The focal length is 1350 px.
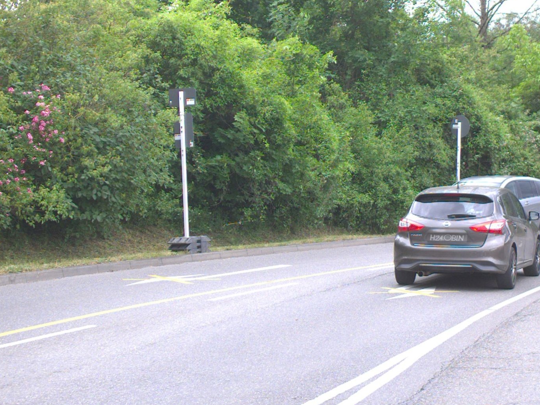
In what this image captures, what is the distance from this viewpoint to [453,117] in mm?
37907

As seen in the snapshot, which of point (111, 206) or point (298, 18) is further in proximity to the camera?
point (298, 18)

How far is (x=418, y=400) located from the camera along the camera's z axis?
32.5ft

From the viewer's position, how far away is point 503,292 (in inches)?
776

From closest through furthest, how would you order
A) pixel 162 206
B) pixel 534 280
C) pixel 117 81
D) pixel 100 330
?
1. pixel 100 330
2. pixel 534 280
3. pixel 117 81
4. pixel 162 206

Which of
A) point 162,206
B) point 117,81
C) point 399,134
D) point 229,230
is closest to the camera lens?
point 117,81

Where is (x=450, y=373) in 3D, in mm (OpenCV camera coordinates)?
(1535, 1445, 11451)

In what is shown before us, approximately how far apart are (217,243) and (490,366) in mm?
13546

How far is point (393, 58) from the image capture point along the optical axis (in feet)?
122

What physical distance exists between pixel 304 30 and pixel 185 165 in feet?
29.2

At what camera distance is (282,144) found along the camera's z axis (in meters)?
28.8

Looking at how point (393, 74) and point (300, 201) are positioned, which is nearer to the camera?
point (300, 201)

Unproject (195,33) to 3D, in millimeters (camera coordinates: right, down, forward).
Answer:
(-1500, -3375, 27171)

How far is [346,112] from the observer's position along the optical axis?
1341 inches

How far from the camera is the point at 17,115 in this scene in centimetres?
2187

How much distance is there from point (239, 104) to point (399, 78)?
9.93 meters

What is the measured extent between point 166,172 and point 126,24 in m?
4.70

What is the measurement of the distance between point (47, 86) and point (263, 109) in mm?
5405

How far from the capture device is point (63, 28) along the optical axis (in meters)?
24.5

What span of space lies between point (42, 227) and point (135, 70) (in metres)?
3.45

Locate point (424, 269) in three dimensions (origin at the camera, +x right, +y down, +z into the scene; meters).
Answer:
(2.21, 0.94, 19.31)

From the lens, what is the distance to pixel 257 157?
28833 mm

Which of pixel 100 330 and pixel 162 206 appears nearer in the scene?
pixel 100 330
